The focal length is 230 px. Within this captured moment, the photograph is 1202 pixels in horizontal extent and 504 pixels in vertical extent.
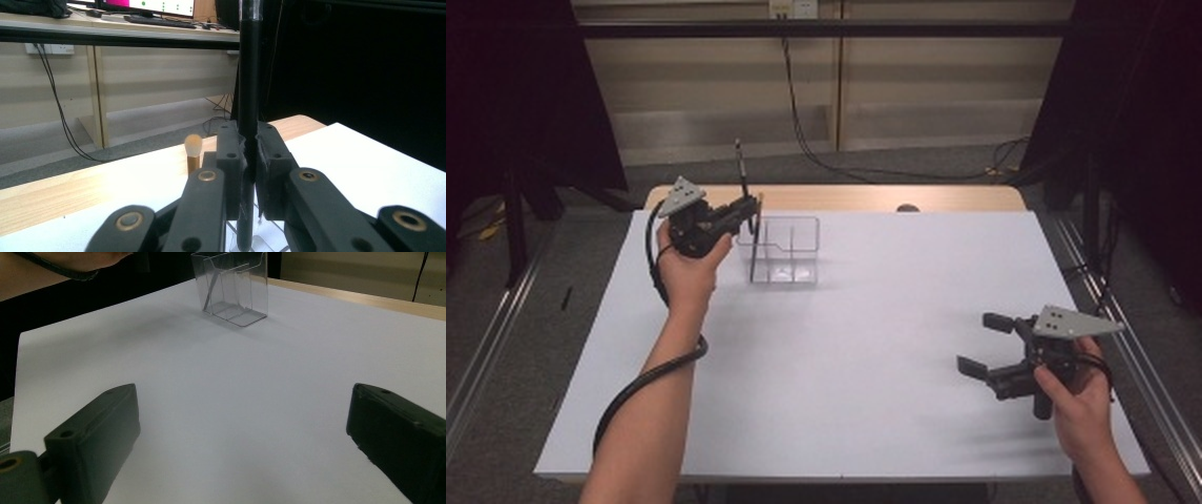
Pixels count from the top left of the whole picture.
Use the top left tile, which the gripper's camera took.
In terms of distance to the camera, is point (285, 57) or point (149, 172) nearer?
point (149, 172)

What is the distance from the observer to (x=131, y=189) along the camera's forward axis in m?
0.313

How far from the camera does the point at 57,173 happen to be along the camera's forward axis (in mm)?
1175

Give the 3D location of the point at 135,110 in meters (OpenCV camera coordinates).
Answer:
(-0.638, -0.109, 1.645)

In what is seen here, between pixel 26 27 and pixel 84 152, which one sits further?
pixel 84 152

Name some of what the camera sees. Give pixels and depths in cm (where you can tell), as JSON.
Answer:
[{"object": "thin black upright rod", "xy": [249, 94]}, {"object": "small tan-tipped stick", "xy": [192, 153], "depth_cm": 14.7}]

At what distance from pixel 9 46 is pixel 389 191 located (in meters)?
1.351

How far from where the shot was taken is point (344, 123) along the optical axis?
1231 millimetres

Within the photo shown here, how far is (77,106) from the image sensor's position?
1.209 m

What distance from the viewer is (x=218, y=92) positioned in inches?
75.25

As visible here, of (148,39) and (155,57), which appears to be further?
(155,57)

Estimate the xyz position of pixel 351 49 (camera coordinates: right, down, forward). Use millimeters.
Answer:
(658, -391, 1161)

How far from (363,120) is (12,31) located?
1436 mm

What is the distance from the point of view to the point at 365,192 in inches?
14.06

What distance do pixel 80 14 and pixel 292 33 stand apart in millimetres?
1200

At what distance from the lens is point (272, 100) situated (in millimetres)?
1572

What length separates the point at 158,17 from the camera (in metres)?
1.629

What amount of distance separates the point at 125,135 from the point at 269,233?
153.9 cm
